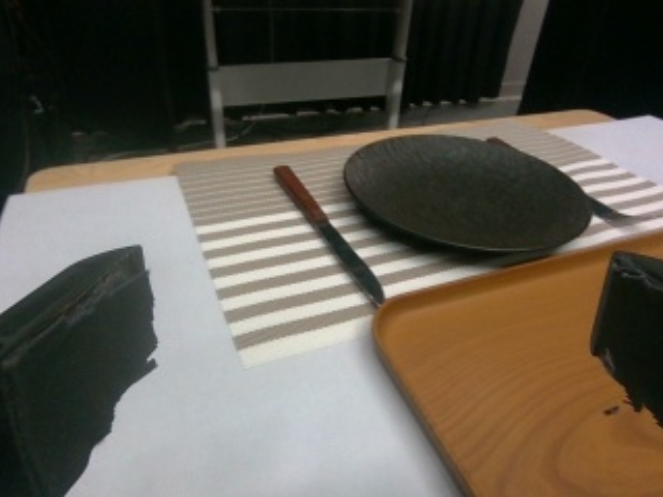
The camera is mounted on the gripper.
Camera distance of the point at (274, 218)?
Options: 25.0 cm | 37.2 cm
37.2 cm
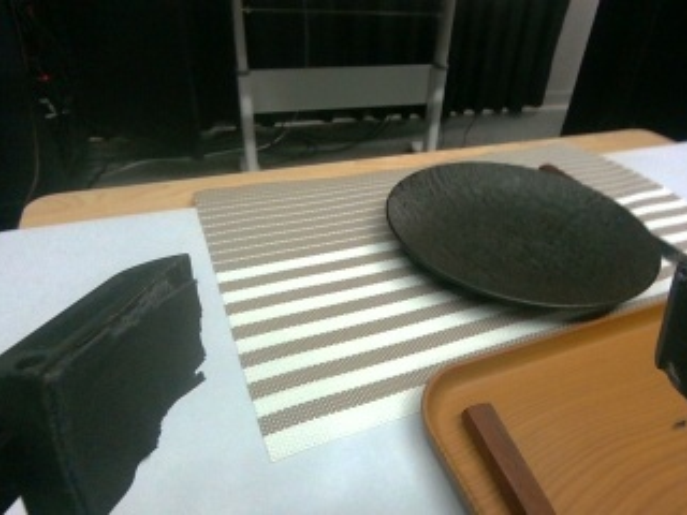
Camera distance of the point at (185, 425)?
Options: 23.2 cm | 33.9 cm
23.2 cm
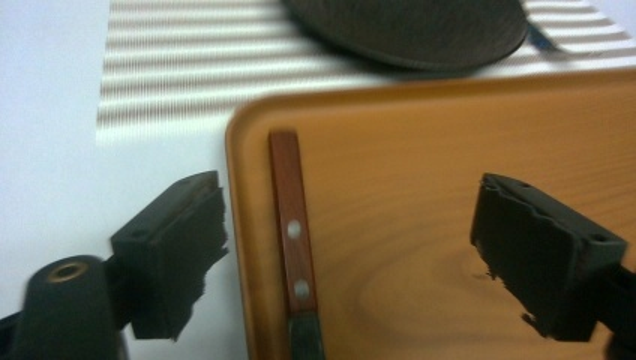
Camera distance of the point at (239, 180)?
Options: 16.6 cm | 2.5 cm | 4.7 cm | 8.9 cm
16.6 cm
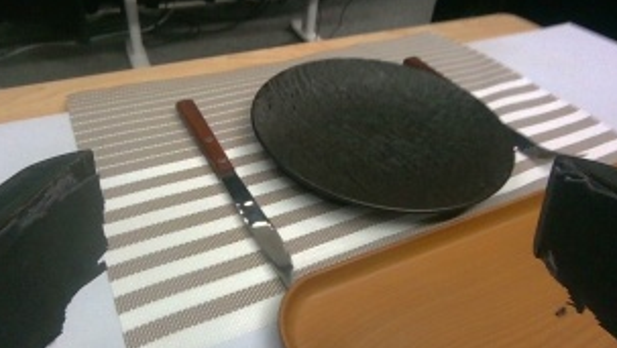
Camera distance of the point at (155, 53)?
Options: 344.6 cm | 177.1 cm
177.1 cm
